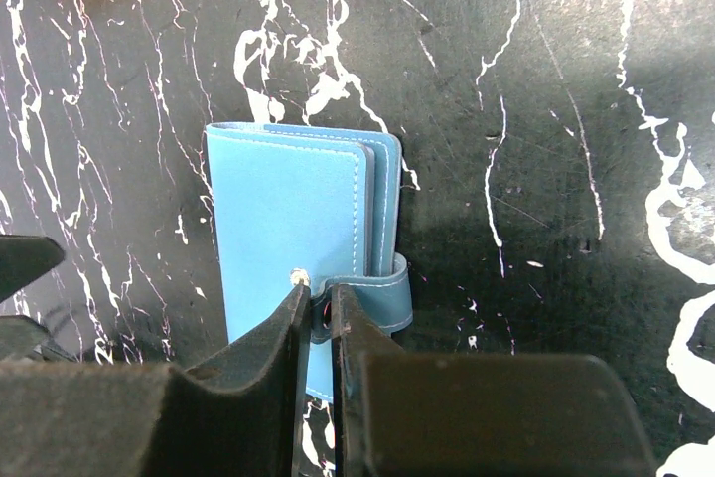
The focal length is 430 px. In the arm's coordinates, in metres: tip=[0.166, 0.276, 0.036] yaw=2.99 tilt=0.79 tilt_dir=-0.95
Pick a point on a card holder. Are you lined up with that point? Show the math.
Card holder: at (305, 181)
Where the gripper would land if lowered vertically: (319, 293)
Error right in the image ≈ -0.010 m
Error up in the image ≈ 0.037 m
Image right, in the arm's axes = (cos(yaw), sin(yaw)) = (cos(2.99), sin(2.99)) = (-0.989, 0.151)
Image up, in the arm's axes = (-sin(yaw), cos(yaw)) = (-0.151, -0.989)
Move = error right · image right + error up · image up = -0.010 · (-0.989, 0.151) + 0.037 · (-0.151, -0.989) = (0.004, -0.038) m
Target = tip + move = (0.166, 0.276) + (0.004, -0.038) = (0.170, 0.238) m
Length of the move = √(0.004² + (-0.038)²) = 0.038 m
Lined up (within 0.02 m)? 0.038 ≥ 0.02, so no
